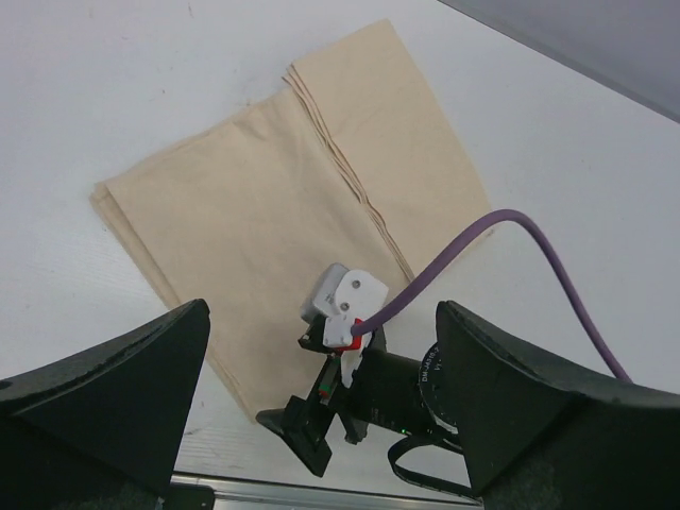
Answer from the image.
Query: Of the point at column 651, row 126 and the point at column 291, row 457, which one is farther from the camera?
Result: the point at column 651, row 126
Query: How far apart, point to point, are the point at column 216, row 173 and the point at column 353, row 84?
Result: 198 mm
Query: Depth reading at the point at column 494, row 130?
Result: 626 mm
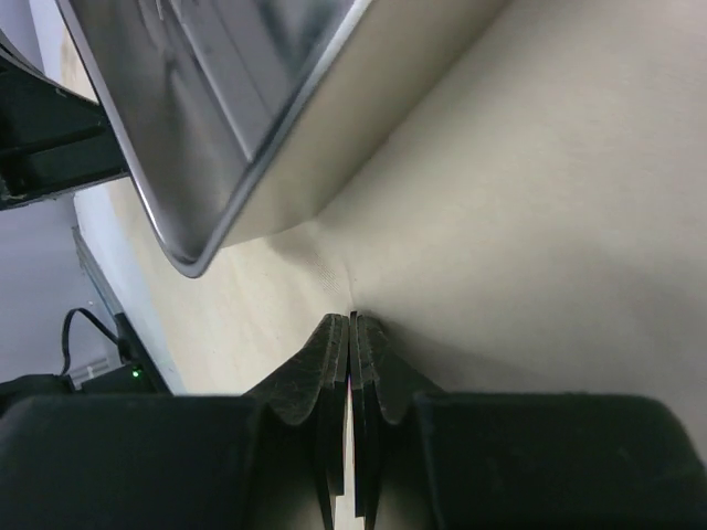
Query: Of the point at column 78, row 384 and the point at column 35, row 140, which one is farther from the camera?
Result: the point at column 78, row 384
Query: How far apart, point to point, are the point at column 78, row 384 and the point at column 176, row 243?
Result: 415 mm
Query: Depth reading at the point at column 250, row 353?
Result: 231 mm
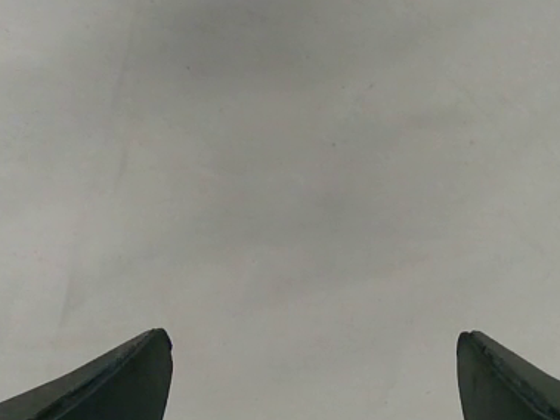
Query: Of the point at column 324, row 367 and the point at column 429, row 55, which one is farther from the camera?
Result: the point at column 324, row 367
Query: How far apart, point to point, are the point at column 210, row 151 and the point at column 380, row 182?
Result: 75 mm
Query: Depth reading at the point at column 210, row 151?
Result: 242 mm
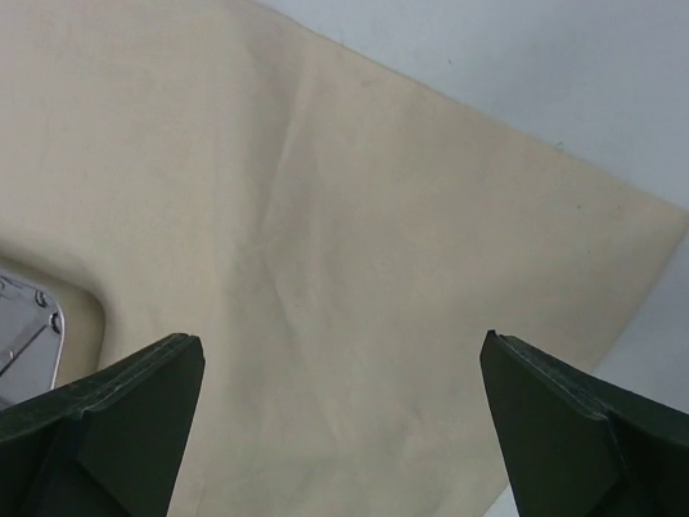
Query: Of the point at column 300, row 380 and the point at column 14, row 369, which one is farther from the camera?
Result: the point at column 14, row 369
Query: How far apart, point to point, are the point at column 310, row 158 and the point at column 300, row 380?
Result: 140 mm
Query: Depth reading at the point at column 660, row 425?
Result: 77 mm
